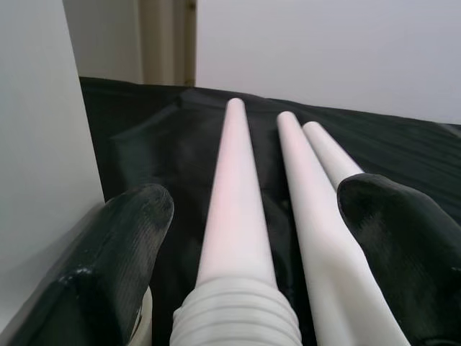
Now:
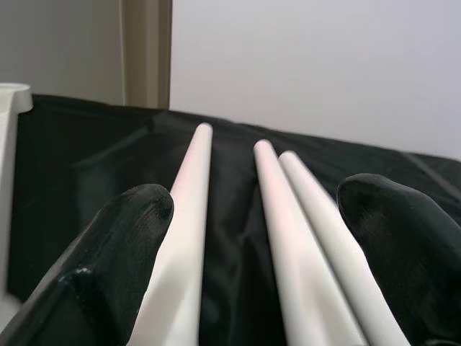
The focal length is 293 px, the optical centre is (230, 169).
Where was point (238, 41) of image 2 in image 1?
[265, 12]
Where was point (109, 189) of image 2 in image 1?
[149, 160]
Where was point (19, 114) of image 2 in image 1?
hidden
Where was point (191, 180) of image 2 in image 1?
[232, 146]
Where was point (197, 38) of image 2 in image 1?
[222, 11]
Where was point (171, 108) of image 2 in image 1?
[196, 85]
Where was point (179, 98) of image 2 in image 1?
[204, 75]
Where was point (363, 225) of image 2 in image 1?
on the gripper
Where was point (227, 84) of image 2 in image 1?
[253, 58]
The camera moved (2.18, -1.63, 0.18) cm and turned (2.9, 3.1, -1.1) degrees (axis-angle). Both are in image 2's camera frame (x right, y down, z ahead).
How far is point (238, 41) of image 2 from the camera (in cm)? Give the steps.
Match in image 1: (265, 12)
Lens distortion: small
With the camera's turn undone = (265, 12) rotated by (-2.9, -3.1, 1.1) degrees = (251, 32)
Shift in x = 251 - 238 = 13 px
Pixels from centre = 251 - 230 = 21 px
Depth = (focal length * move right - pixels from centre * move ahead) / shift = (293 * 2.18 - 21 * 0.18) / 13 = (638.74 - 3.78) / 13 = 634.96 / 13 = 48.8 cm
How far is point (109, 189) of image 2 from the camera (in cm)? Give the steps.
Match in image 1: (149, 160)
Lens distortion: small
With the camera's turn undone = (149, 160) rotated by (-2.9, -3.1, 1.1) degrees = (132, 173)
Shift in x = 132 - 109 = 23 px
Pixels from centre = 132 - 230 = -98 px
Depth = (focal length * move right - pixels from centre * move ahead) / shift = (293 * 2.18 - (-98) * 0.18) / 23 = (638.74 - (-17.64)) / 23 = 656.38 / 23 = 28.5 cm
